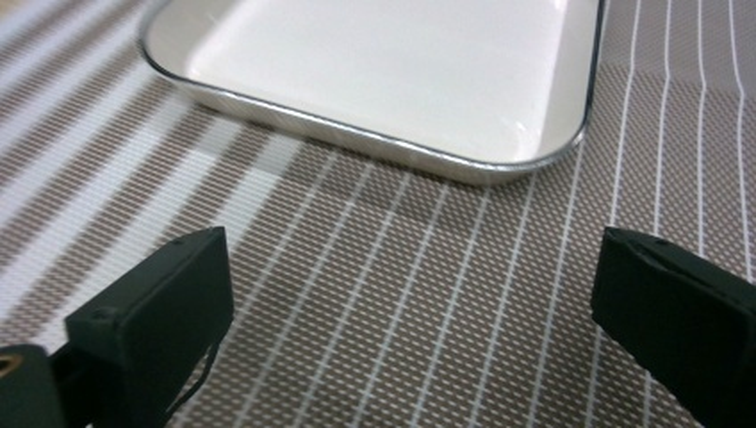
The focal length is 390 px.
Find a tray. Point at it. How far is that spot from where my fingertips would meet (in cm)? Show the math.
Where the fingertips would meet: at (408, 236), depth ≈ 11.2 cm
Tray: at (443, 84), depth ≈ 14.4 cm
Ahead = object depth - fingertip depth = 14.4 - 11.2 = 3.2 cm
Right of the fingertips ≈ 1.6 cm
Down from the fingertips ≈ -5.4 cm
Distance = √(ahead² + right² + down²) = √(3.2² + 1.6² + (-5.4)²) = 6.5 cm
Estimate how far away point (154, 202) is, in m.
0.120
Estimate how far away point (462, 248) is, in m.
0.113
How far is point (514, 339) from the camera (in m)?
0.100
